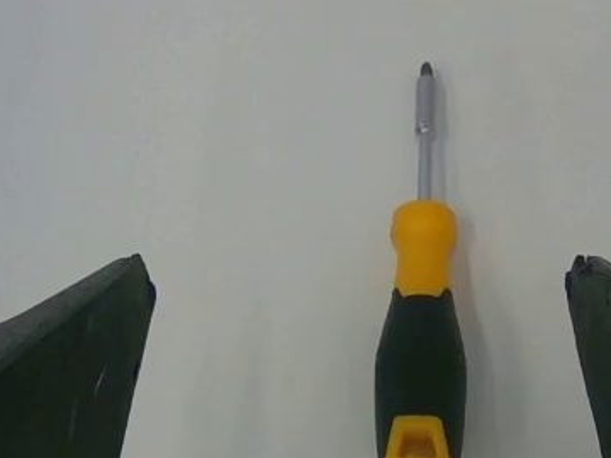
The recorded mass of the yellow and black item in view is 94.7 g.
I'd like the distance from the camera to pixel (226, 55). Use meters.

Approximately 0.38 m

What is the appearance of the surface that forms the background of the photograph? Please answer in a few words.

A plain, pale surface

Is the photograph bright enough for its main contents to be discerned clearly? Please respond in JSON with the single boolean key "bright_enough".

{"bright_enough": true}

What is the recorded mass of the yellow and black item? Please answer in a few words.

94.7 g

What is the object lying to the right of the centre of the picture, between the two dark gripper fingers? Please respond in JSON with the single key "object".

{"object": "screwdriver"}

